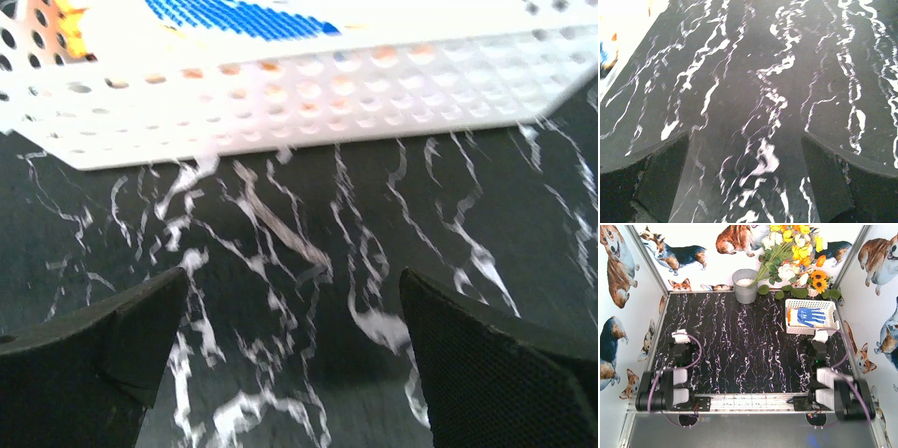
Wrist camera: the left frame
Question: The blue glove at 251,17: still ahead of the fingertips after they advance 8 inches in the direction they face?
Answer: no

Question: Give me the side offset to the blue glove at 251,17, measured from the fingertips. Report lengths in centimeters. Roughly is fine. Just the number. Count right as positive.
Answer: -2

